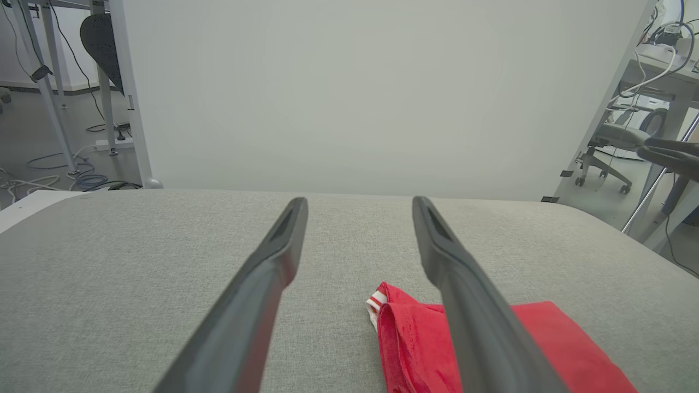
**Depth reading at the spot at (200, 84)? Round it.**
24 inches

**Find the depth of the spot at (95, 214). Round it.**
14 inches

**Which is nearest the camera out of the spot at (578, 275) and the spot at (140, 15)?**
the spot at (578, 275)

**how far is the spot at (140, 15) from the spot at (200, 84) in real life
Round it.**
7 inches

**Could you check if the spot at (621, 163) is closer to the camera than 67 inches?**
nope

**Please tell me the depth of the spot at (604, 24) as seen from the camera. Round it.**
24 inches

